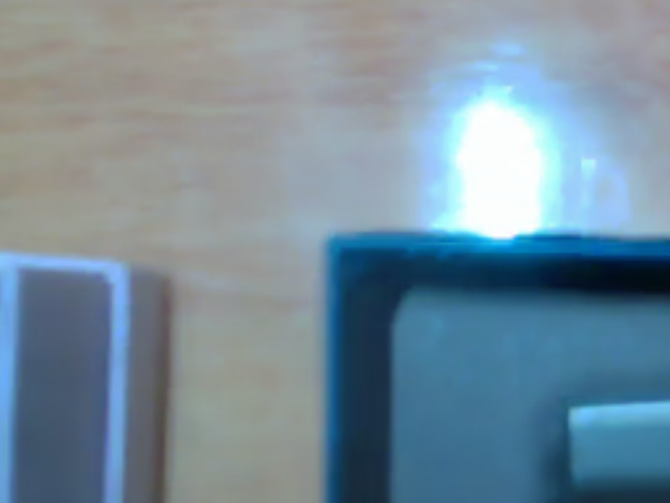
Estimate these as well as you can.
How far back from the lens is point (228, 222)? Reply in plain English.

The distance from the camera to point (228, 222) comes out to 31.0 centimetres.

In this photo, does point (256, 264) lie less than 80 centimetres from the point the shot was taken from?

yep

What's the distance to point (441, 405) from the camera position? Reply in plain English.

From the look of it, point (441, 405) is 29.3 centimetres from the camera.

